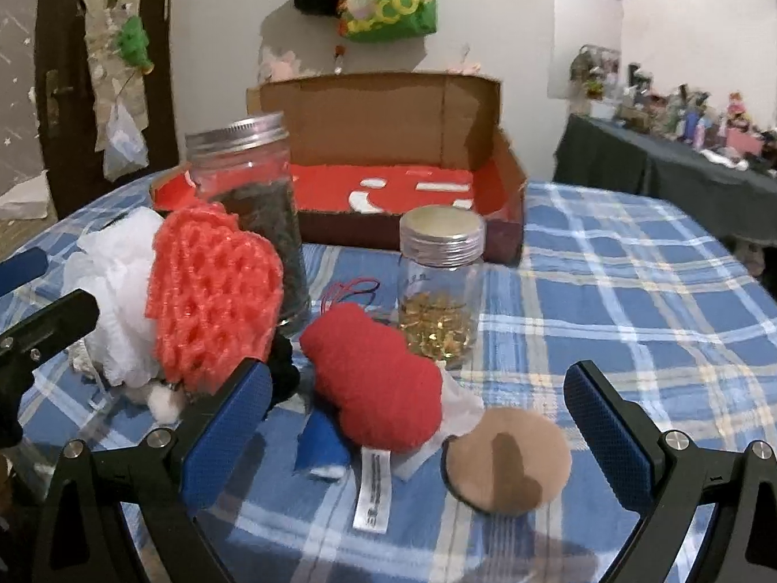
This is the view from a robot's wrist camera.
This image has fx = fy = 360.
Input: If only the right half of the picture were kept, would the part of the blue cloth at (x=619, y=281) be cropped out?
Output: no
Input: Measured horizontally, which side edge of the photo is a shorter distance from the blue cloth at (x=619, y=281): right or left?
Output: right
Input: Calling sorted(objects, key=lambda o: o.y) on pixel coordinates with y pointing down, which is first, the red fuzzy plush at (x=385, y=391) or the metal lid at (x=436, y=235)?
Output: the metal lid
